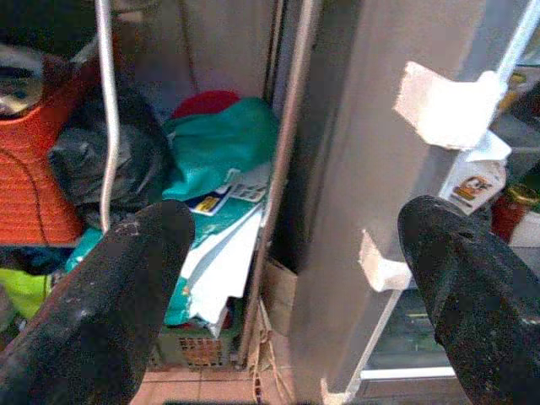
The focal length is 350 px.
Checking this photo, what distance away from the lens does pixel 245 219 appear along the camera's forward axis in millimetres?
490

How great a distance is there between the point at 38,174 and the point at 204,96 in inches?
14.23

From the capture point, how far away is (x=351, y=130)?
0.336 m

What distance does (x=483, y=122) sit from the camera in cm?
19.4

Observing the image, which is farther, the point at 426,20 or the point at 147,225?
the point at 426,20

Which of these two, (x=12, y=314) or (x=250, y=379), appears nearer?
(x=12, y=314)

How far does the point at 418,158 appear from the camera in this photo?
21.2cm

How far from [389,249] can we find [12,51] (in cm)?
54.4

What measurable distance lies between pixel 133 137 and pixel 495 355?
1.395ft

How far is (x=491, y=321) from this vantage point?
0.061 m

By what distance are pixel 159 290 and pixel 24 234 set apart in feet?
1.495

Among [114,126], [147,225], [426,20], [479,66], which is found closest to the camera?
[147,225]

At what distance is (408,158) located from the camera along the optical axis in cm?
22.4

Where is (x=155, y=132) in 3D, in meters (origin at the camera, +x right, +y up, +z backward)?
(-0.159, 0.091, -0.457)

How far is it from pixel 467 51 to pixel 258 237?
0.373 m

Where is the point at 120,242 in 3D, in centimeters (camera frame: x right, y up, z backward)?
(-3.1, -0.8, -6.9)

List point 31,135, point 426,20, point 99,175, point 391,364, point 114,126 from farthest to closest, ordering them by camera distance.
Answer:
point 391,364
point 99,175
point 31,135
point 114,126
point 426,20

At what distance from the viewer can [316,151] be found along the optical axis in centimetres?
48.7

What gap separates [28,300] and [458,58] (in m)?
0.668

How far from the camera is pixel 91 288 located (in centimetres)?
5.9

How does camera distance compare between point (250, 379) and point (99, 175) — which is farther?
point (250, 379)

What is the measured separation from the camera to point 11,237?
16.93 inches

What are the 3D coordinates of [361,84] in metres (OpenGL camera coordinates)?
(0.079, 0.105, -0.310)
